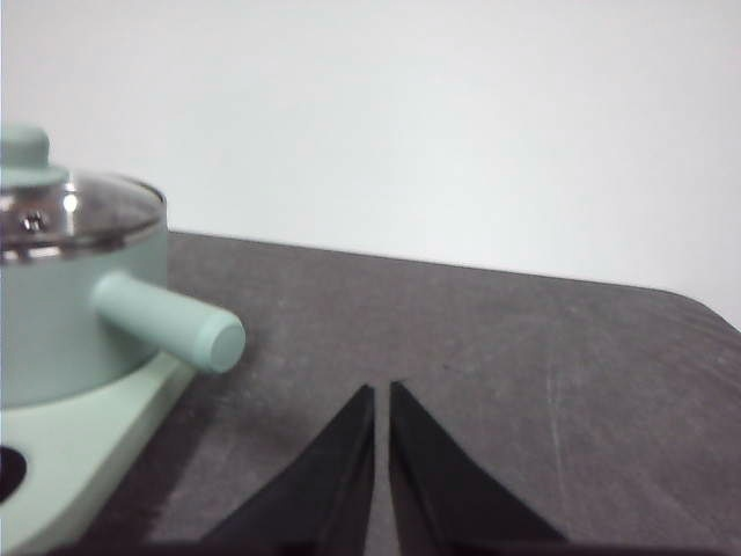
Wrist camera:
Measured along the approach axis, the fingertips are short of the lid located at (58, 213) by 16.6 cm.
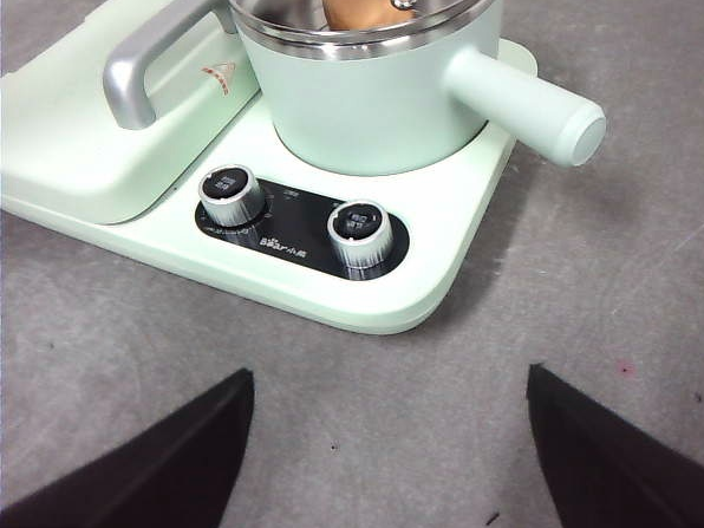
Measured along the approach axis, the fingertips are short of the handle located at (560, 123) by 14.3 cm.
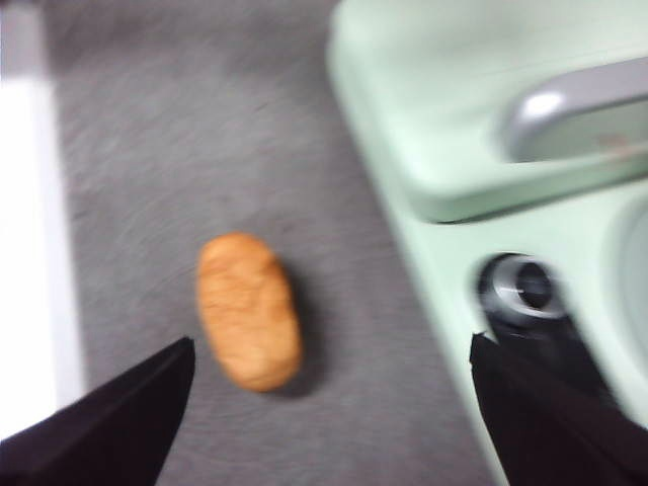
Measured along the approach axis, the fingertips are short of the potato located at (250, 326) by 11.0 cm.
